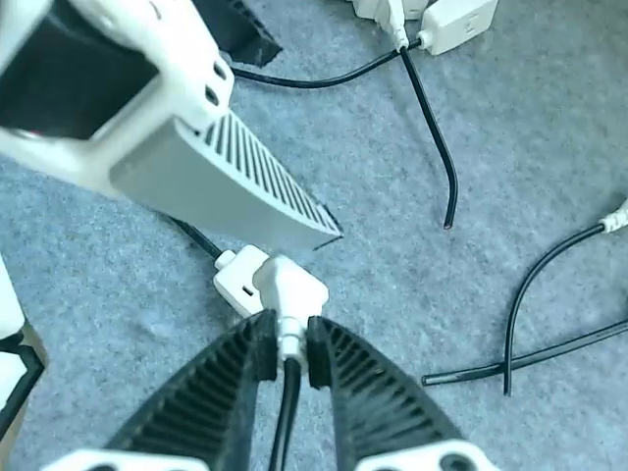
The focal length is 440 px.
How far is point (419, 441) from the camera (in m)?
0.078
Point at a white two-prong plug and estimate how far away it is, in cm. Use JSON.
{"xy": [292, 287], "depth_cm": 13.7}
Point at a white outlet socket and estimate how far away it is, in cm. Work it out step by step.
Pixel: (237, 279)
Endpoints: (236, 310), (242, 249)
Size in the image = sqrt((242 - 236)^2 + (310 - 249)^2) = 61 px
Actual size: about 3.0 cm
Depth = focal length * actual size / size in the image = 440 * 3.0 / 61 = 21.6 cm
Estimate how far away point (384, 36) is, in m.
0.300
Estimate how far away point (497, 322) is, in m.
0.240
